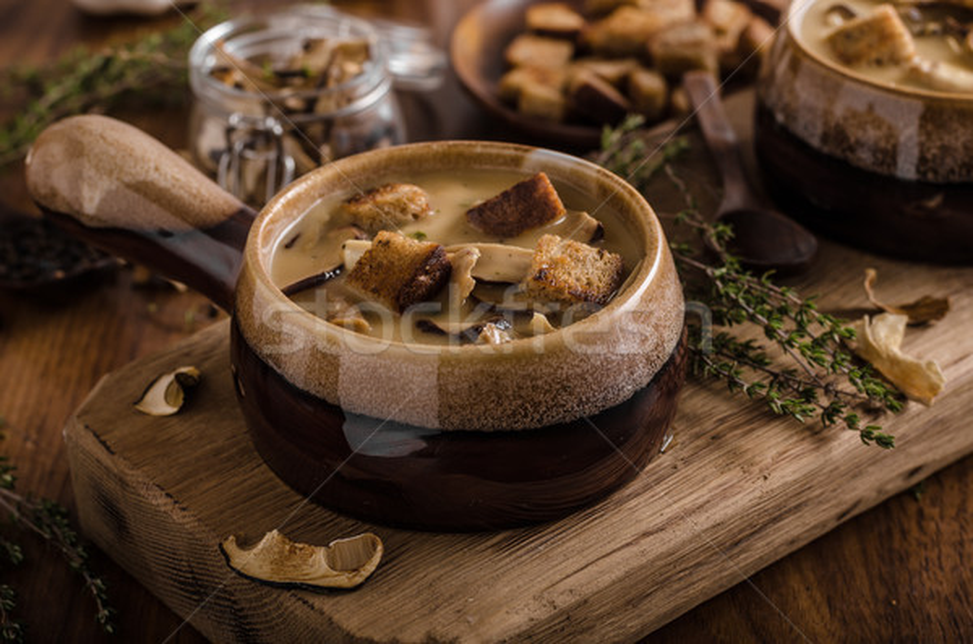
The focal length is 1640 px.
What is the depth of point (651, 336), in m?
0.47
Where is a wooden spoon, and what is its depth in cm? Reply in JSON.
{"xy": [741, 197], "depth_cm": 63.3}
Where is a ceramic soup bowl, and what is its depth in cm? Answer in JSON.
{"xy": [378, 385], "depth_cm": 44.8}
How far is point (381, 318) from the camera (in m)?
0.48
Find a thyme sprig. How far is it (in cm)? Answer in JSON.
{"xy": [754, 312], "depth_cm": 54.2}
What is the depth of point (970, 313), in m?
0.58
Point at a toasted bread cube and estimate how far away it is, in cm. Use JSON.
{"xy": [399, 271], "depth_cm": 47.6}
